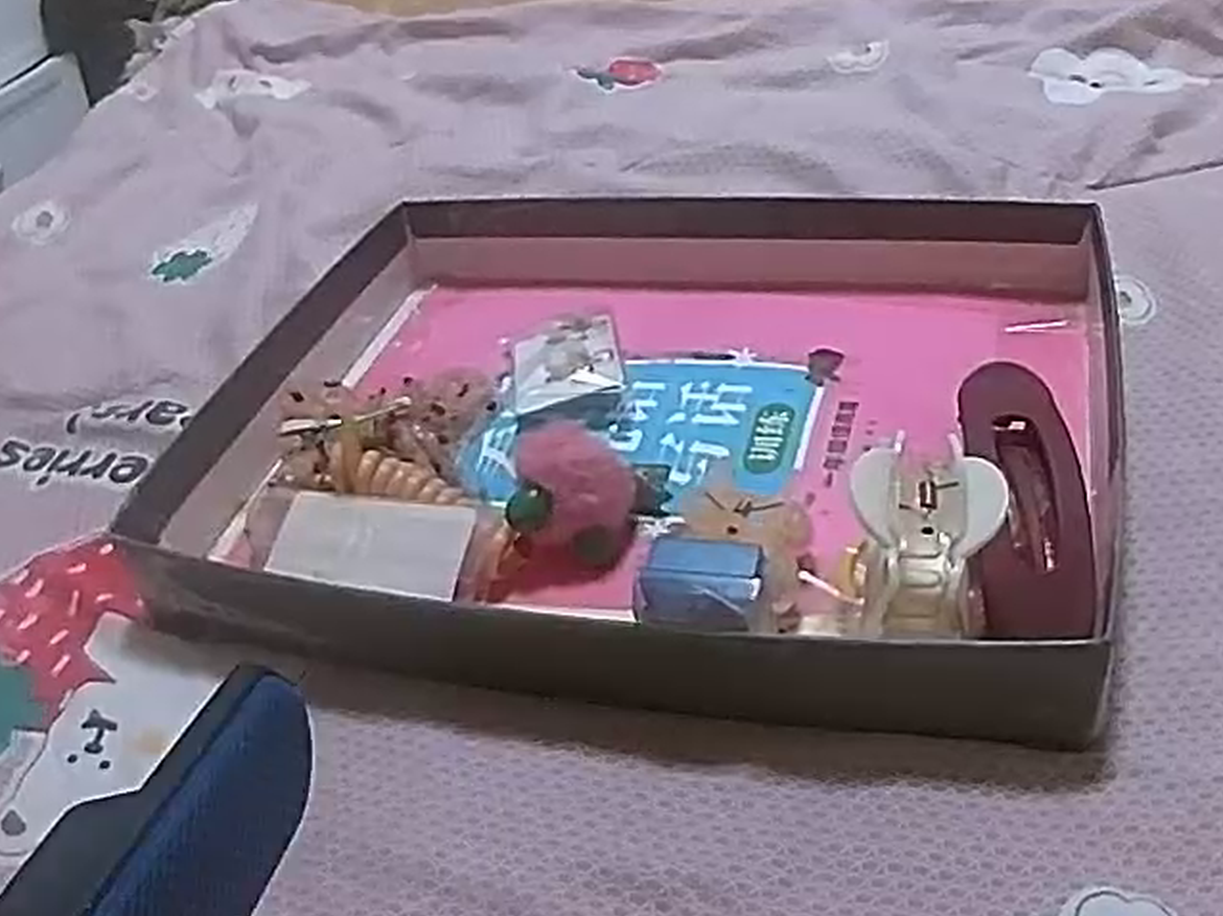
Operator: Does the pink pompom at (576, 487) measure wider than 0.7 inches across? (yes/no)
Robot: yes
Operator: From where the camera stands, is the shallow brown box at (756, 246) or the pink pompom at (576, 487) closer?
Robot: the pink pompom
